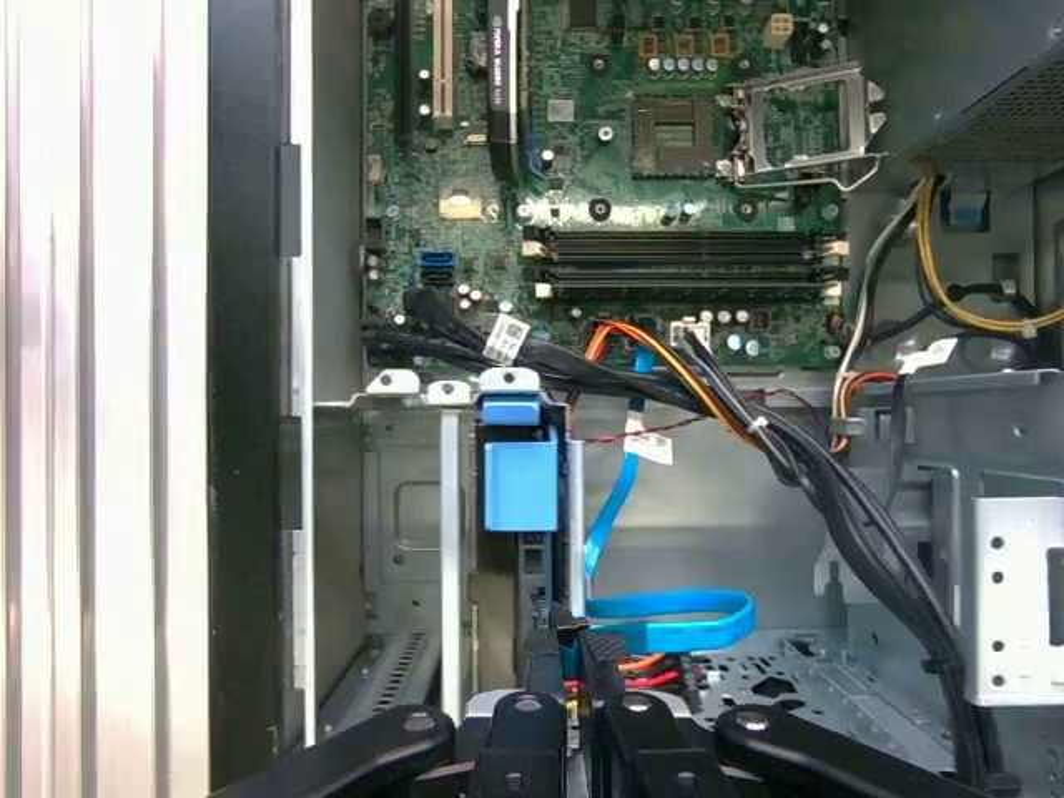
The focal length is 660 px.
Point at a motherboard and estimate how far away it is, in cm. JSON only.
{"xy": [552, 142], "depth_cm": 33.6}
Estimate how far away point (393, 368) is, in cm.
33.0
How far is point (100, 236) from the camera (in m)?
0.354
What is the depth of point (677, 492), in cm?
35.4
